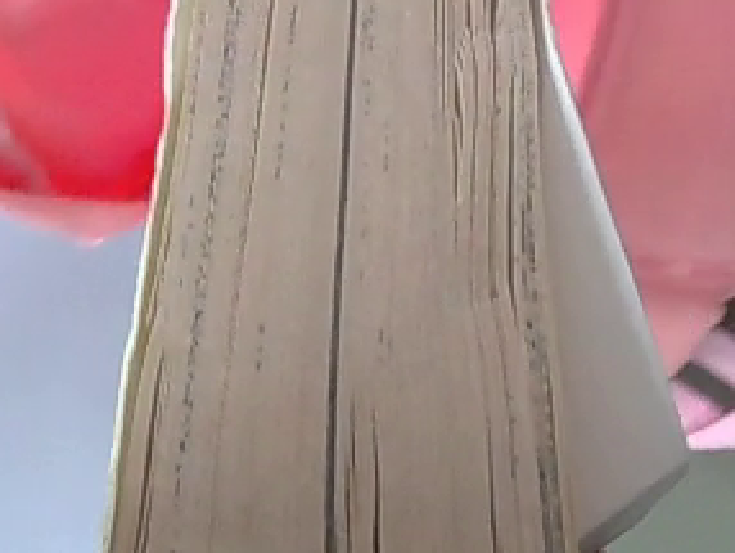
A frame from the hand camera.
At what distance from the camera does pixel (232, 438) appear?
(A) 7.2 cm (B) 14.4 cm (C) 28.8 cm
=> A
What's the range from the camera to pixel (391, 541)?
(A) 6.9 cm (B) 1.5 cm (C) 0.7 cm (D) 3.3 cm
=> A
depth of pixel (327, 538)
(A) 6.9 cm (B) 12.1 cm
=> A
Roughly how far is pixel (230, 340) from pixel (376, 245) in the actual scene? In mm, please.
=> 14 mm.
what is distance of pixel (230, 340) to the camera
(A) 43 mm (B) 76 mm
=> B
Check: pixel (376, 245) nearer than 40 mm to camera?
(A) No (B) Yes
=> A
